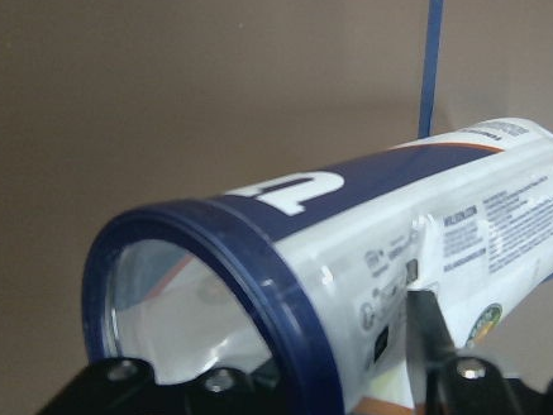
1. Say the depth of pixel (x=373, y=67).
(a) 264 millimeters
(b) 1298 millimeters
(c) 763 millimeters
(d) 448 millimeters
a
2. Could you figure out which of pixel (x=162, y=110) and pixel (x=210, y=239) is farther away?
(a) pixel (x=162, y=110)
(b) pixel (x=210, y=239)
a
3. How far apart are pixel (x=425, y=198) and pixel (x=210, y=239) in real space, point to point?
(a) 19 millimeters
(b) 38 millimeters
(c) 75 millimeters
c
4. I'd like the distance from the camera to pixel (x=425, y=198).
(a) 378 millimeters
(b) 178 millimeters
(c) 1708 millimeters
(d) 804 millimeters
b
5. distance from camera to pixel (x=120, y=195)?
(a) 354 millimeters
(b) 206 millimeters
b
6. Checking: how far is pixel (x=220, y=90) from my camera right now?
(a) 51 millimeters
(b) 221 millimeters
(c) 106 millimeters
b
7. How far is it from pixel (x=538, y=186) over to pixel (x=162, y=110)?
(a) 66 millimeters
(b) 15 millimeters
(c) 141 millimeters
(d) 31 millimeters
c
